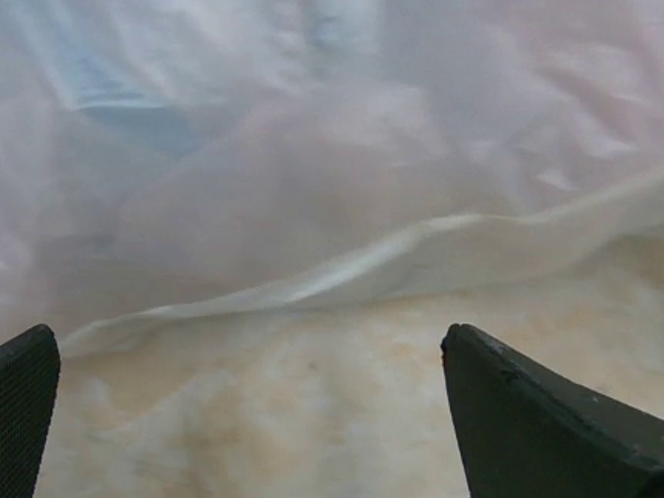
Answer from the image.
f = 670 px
Find the real distance, not the image one, between pixel [382, 13] and pixel [479, 264]. In centimetres, please.
=> 9.4cm
what depth is pixel [592, 292] at
In centimetres, please.
=> 30.9cm
Pixel [553, 131] further away than pixel [479, 264]? Reply YES or NO.
=> NO
Based on this photo, what's the distance between pixel [553, 131] and pixel [28, 36]? In centimetres, please.
=> 12.0cm
Determine whether pixel [382, 13] is located at a distance greater than 30cm from the camera. Reply YES or NO.
=> NO
what is distance of pixel [228, 423] to the camera
In centimetres, please.
=> 24.9cm
How far back from the lens is pixel [28, 36]? In centimetres, please.
=> 13.1cm
